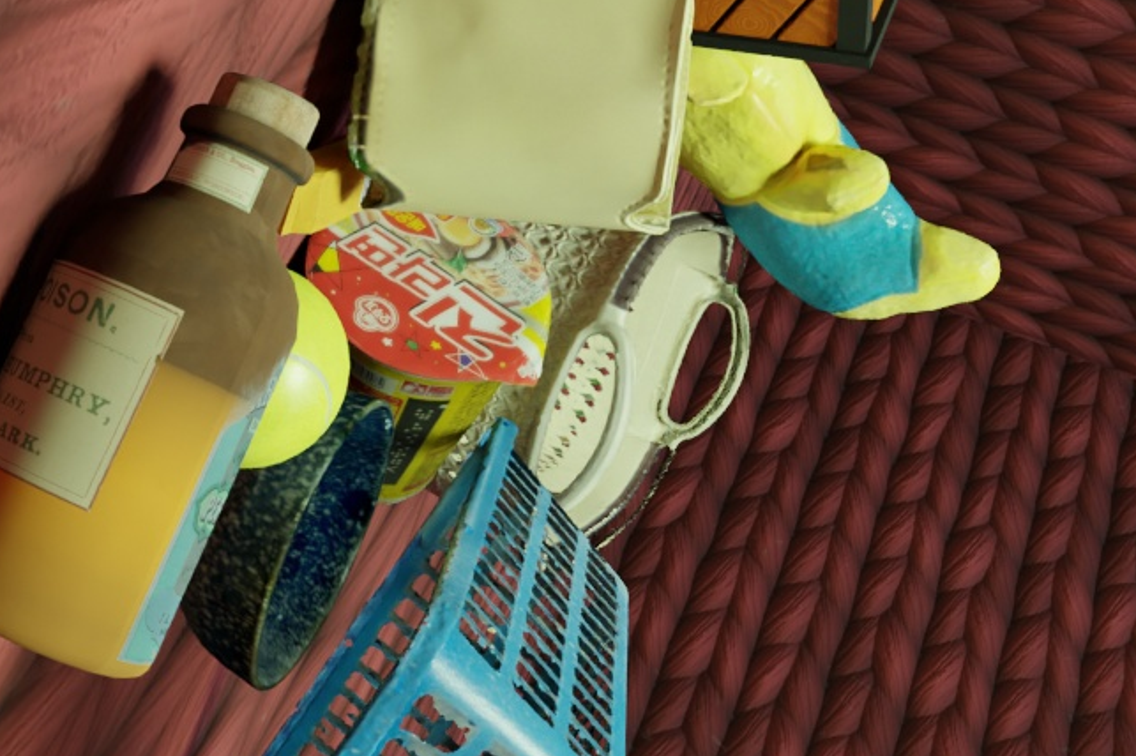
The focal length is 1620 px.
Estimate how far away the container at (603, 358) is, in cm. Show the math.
Opposite edges: (603, 232), (603, 544)
True span ~ 16.0 cm
Span in the image = 544 - 232 = 312 px
Distance from the camera = focal length * true span / span in the image = 1620 * 16.0 / 312 = 83.1 cm
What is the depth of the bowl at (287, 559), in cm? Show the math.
Opposite edges: (357, 391), (233, 673)
True span ~ 11.5 cm
Span in the image = sqrt((357 - 233)**2 + (673 - 391)**2) = 308 px
Distance from the camera = focal length * true span / span in the image = 1620 * 11.5 / 308 = 60.5 cm
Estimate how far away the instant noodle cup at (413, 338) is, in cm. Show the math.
Opposite edges: (396, 209), (396, 503)
True span ~ 12.2 cm
Span in the image = 503 - 209 = 294 px
Distance from the camera = focal length * true span / span in the image = 1620 * 12.2 / 294 = 67.2 cm
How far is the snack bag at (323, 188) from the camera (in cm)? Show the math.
Opposite edges: (343, 143), (299, 235)
True span ~ 3.9 cm
Span in the image = sqrt((343 - 299)**2 + (235 - 143)**2) = 102 px
Distance from the camera = focal length * true span / span in the image = 1620 * 3.9 / 102 = 61.9 cm
